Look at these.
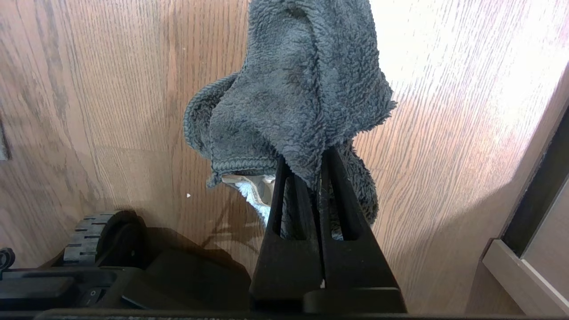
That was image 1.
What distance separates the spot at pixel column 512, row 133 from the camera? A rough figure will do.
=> 47 centimetres
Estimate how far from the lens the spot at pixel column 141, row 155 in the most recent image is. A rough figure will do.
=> 50 centimetres
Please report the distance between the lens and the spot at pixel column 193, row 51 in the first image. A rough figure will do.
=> 43 centimetres
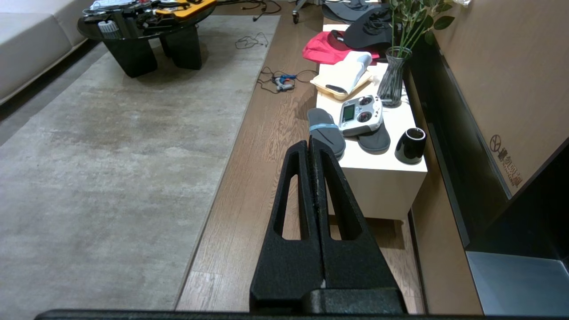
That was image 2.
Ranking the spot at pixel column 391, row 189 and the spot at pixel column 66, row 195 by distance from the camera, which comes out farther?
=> the spot at pixel column 66, row 195
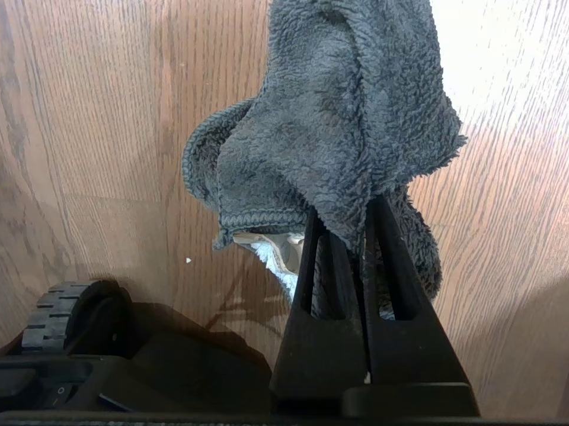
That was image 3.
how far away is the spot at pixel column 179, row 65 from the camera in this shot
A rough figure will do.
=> 44 centimetres
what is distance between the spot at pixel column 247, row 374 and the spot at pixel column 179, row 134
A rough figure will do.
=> 34 centimetres
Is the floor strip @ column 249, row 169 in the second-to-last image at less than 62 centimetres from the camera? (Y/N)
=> N
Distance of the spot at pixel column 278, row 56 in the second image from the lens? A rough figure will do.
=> 232 centimetres
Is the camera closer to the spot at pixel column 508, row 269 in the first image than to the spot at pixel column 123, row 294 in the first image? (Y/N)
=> N
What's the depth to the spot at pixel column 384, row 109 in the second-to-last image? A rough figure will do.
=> 115 centimetres
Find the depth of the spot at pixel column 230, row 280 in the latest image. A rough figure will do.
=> 55 centimetres
